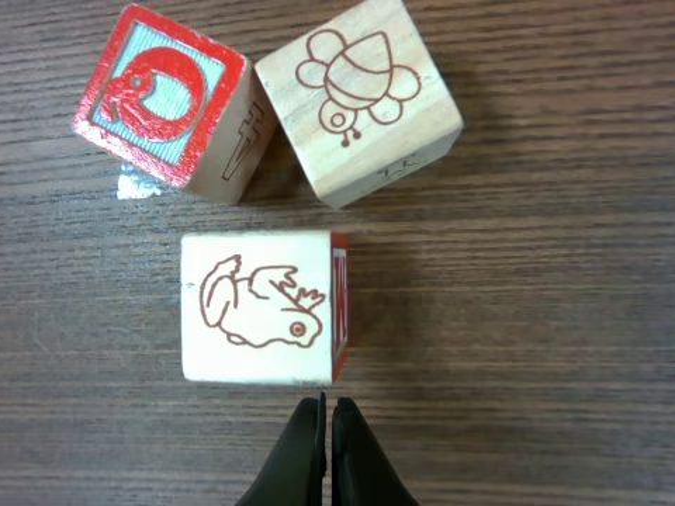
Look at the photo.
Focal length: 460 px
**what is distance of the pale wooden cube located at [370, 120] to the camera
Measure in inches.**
approximately 3.3 inches

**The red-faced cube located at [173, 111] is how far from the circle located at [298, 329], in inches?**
approximately 2.0 inches

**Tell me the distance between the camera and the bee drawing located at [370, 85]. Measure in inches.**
approximately 3.3 inches

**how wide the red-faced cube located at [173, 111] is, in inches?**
approximately 1.6 inches

